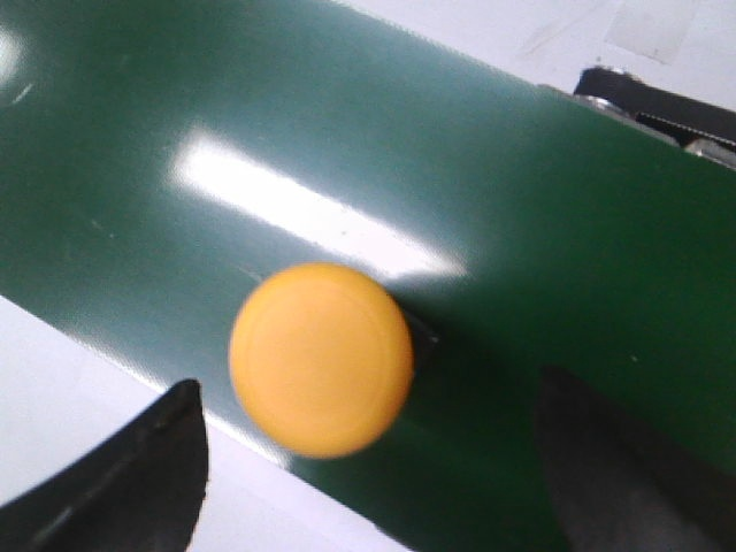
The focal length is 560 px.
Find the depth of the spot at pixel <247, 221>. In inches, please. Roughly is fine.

around 8 inches

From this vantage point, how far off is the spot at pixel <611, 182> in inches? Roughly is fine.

around 7 inches

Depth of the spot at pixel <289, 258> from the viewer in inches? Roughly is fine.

around 8 inches

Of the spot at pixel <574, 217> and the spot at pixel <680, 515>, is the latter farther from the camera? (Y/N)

N

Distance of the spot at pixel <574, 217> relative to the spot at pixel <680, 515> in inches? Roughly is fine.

around 5 inches

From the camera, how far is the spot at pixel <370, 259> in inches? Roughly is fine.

around 7 inches

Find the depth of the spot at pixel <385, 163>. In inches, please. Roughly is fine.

around 7 inches

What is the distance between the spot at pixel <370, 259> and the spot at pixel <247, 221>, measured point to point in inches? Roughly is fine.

around 2 inches

